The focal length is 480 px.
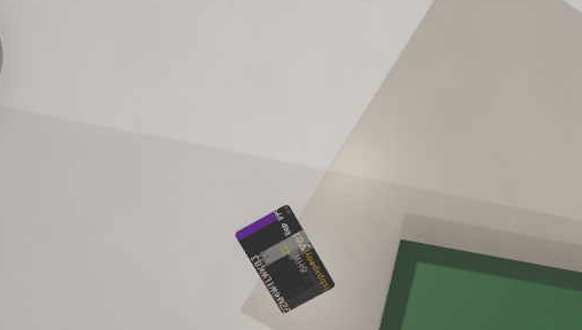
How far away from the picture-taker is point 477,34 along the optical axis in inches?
15.25

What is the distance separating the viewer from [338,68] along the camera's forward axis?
15.40 inches

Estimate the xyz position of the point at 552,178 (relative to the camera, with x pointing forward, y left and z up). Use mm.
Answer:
(406, -223, -11)

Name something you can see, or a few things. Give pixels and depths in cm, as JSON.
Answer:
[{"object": "card", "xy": [284, 259], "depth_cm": 41.5}]

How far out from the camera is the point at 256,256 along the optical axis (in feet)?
1.359

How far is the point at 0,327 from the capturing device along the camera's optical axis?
0.424 meters

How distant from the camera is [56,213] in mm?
409

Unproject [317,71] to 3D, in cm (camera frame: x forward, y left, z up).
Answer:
(39.2, -2.2, 7.7)

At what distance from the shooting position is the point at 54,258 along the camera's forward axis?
0.415m

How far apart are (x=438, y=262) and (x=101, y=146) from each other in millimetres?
290

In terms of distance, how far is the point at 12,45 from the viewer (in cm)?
38.7

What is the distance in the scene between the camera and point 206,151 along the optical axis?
1.316 feet
